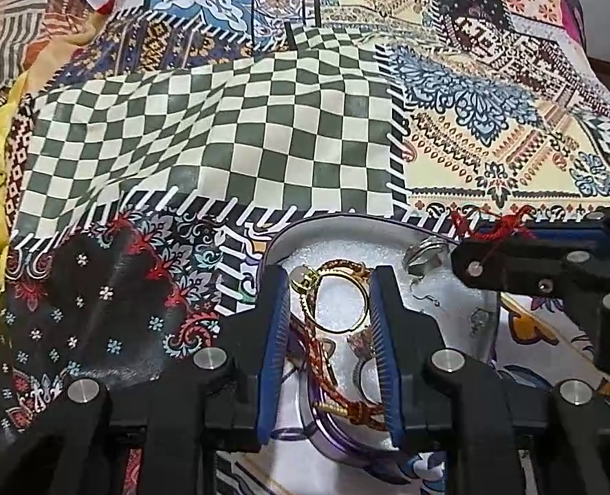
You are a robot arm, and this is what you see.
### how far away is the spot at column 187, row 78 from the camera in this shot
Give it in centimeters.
25.9 centimeters

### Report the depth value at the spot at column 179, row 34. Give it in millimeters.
377 millimeters

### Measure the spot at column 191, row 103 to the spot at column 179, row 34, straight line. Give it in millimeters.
185 millimeters

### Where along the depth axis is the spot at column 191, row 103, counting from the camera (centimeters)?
25.0 centimeters

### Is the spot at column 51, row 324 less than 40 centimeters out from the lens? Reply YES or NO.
YES

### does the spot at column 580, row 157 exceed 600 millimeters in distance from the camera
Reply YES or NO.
NO

